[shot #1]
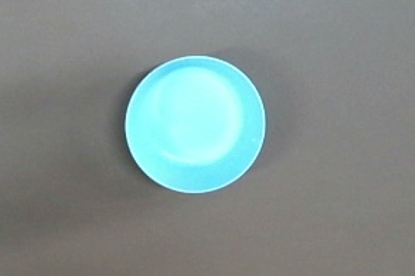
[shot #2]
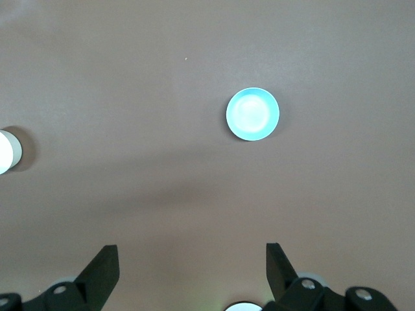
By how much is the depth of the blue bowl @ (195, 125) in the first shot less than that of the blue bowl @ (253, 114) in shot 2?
92 mm

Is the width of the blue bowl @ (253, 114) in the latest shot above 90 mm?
yes

